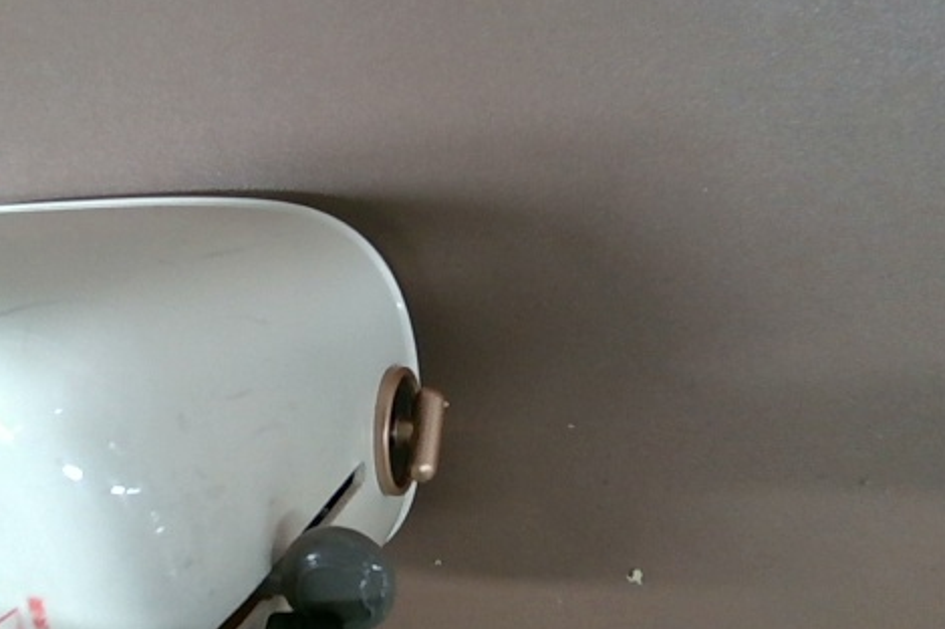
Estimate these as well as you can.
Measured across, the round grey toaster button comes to 0.9 in.
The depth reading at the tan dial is 9.3 in.
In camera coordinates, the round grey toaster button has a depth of 5.9 in.
